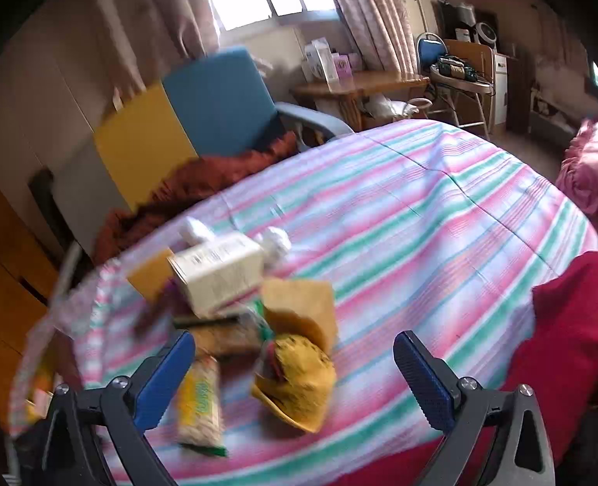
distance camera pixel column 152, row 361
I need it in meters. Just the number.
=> 0.072
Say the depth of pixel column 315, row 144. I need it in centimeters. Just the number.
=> 133.2
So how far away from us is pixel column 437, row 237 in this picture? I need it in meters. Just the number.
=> 0.248
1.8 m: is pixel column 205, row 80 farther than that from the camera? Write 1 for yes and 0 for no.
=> 0
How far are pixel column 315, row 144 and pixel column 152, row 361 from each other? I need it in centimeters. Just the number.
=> 141.7
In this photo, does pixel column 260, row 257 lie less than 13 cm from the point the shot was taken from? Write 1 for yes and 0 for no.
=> 0
